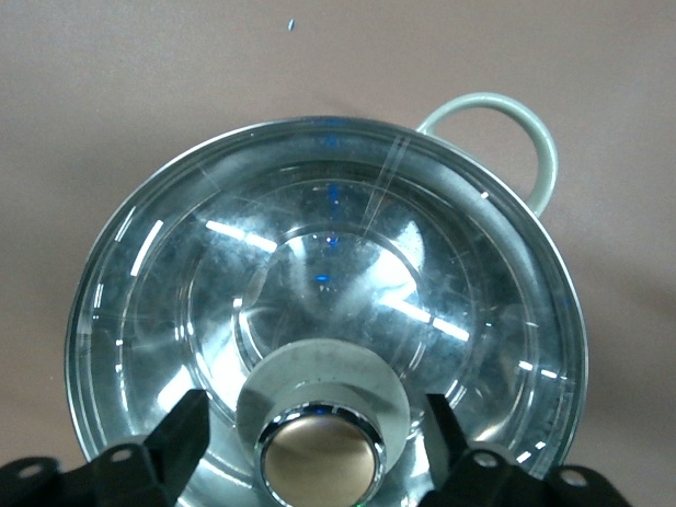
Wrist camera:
> Does point [484, 256] appear closer to the camera than the copper knob at [321, 464] in this picture?
no
> Does point [423, 503] appear closer to the camera than point [645, 269] in this picture?
yes
> Does point [449, 15] appear closer to the camera than point [272, 423] in this picture?
no
> Does point [58, 209] appear closer to the camera than point [252, 475] in this picture?
no
